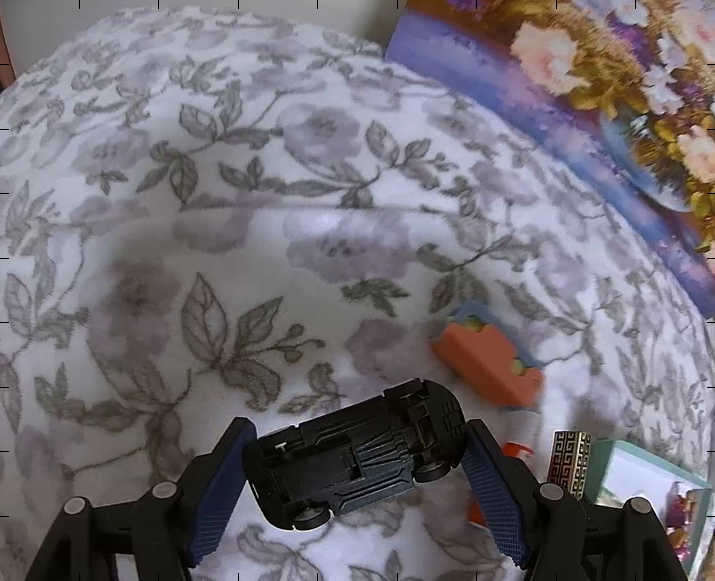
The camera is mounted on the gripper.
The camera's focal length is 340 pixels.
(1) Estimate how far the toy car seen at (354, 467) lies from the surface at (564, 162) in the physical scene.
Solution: 0.379 m
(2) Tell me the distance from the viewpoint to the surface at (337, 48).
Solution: 0.301 m
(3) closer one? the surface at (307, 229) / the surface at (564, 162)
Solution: the surface at (307, 229)
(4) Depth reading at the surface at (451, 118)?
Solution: 0.285 m
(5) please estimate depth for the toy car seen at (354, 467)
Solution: 0.093 m
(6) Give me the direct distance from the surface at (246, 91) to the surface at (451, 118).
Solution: 0.186 m
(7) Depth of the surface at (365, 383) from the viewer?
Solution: 0.174 m
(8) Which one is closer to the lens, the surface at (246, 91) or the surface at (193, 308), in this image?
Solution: the surface at (193, 308)
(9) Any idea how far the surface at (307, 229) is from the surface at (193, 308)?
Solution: 0.078 m
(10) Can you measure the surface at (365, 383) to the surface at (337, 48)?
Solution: 0.341 m
